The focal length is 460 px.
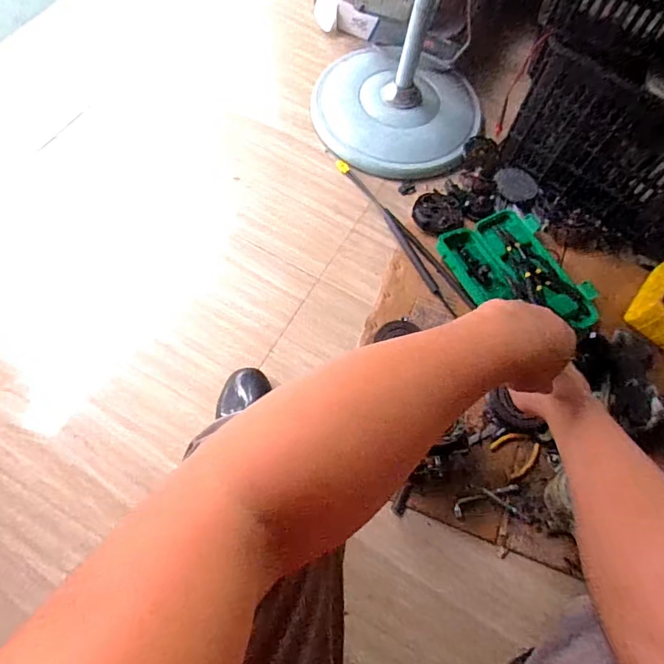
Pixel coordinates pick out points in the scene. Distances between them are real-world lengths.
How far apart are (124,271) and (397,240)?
1.854ft

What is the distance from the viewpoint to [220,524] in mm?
199

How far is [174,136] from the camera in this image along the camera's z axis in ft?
3.48

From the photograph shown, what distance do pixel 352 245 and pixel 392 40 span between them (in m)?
0.64

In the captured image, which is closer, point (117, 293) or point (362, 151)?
point (117, 293)

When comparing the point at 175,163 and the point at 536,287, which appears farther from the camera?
the point at 175,163

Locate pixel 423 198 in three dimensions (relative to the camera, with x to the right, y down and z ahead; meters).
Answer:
(0.199, -0.289, 0.993)

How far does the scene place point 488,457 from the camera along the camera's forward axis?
0.81 m

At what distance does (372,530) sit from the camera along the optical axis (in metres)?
0.75

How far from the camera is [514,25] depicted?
114.6 centimetres

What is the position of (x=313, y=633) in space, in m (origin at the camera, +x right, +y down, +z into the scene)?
(-0.012, 0.200, 0.305)

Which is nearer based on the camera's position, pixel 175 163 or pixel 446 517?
pixel 446 517

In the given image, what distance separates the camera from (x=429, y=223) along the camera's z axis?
963 millimetres

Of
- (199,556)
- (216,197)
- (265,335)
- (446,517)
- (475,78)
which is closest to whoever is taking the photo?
(199,556)

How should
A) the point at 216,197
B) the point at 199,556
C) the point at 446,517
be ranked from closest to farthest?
the point at 199,556 < the point at 446,517 < the point at 216,197

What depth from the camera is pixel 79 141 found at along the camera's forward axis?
3.404 feet

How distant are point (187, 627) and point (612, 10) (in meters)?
1.03

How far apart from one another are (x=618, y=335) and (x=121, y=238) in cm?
101.7

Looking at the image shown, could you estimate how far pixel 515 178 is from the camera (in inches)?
40.34

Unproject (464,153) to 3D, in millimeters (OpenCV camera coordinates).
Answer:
(297, -402, 1033)

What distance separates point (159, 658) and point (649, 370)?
3.319 feet

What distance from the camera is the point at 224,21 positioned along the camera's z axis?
4.156 feet

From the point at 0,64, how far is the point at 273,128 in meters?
0.74
